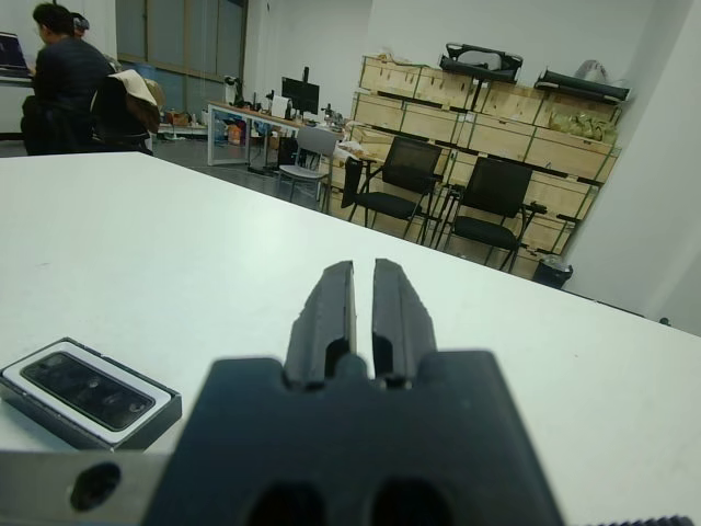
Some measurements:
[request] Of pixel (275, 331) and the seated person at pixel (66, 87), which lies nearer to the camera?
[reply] Pixel (275, 331) sits closer.
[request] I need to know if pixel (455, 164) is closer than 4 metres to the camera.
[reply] Yes
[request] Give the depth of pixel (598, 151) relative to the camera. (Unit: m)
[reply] The camera is 2.22 metres from pixel (598, 151).
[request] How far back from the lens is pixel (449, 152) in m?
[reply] Roughly 2.60 metres.
